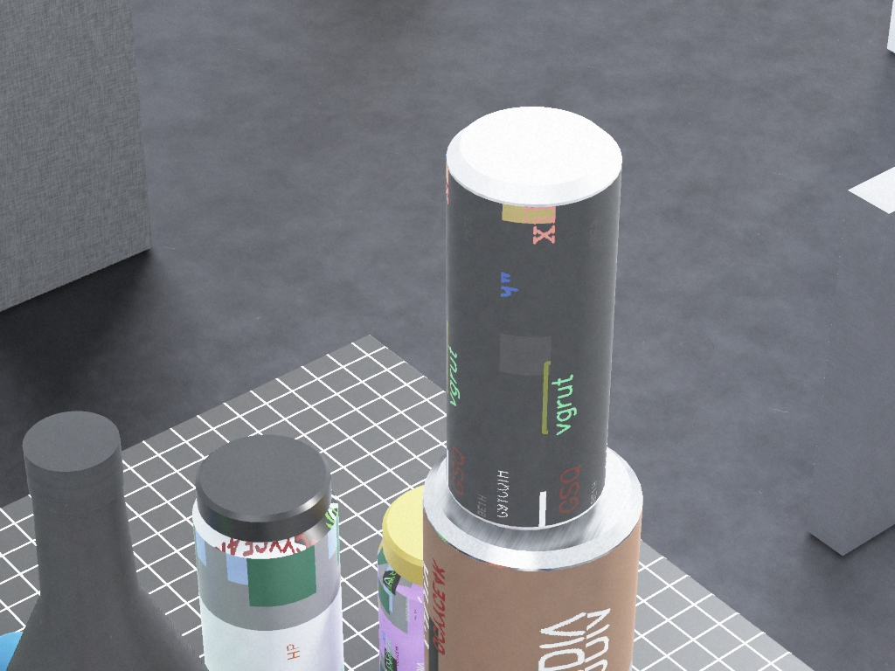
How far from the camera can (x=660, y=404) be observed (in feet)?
8.671

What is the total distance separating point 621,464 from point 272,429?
1.460 ft

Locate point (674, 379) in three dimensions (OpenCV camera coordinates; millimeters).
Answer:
(263, 51, 2680)

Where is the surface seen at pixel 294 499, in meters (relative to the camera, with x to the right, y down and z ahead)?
(-0.064, 0.068, 0.962)

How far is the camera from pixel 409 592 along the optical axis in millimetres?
987

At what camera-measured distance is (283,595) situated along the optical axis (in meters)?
0.976

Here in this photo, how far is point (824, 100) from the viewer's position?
319.0cm

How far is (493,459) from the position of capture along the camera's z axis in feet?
2.418

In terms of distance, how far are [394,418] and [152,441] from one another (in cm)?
12.6

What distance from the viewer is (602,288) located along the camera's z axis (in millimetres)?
707

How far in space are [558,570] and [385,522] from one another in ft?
0.840

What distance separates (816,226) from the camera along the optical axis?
293.7cm

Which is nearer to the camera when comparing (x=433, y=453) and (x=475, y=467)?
(x=475, y=467)

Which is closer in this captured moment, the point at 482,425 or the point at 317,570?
the point at 482,425

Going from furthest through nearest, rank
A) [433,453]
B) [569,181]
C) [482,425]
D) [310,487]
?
[433,453] → [310,487] → [482,425] → [569,181]

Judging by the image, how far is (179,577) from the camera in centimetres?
111.2

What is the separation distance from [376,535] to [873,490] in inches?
53.43
